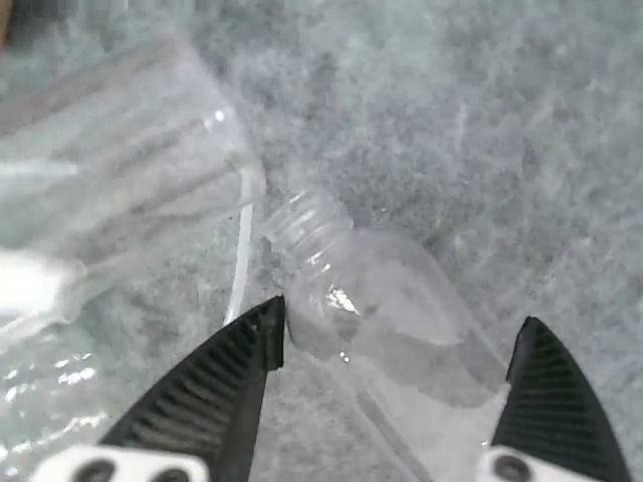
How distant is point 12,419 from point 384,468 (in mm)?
121

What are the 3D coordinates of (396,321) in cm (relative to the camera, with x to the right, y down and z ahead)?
(2.0, 2.4, 13.7)

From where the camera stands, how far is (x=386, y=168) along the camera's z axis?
0.129 meters

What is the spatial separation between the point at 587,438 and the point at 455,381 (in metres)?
0.064

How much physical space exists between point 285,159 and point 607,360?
0.406 ft

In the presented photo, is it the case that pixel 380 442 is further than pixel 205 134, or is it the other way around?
pixel 380 442

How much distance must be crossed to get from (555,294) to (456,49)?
8.0cm

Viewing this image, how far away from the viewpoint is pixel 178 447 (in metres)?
0.081

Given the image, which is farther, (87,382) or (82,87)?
(87,382)

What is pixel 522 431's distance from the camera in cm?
8.4

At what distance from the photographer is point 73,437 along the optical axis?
14.3cm

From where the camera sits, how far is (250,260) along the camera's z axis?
5.24 inches

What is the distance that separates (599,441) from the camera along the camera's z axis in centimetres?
8.0

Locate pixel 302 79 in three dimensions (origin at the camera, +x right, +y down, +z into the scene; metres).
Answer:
(-0.008, -0.043, 0.121)

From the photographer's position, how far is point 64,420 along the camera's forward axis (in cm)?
14.1

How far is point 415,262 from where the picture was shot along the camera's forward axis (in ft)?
0.445

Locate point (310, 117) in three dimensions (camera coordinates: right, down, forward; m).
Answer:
(-0.006, -0.034, 0.124)

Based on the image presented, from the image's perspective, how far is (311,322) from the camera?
13.1cm

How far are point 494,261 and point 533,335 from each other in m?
0.032

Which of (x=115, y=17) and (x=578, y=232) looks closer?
(x=115, y=17)

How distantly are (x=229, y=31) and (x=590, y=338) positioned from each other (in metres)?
0.143
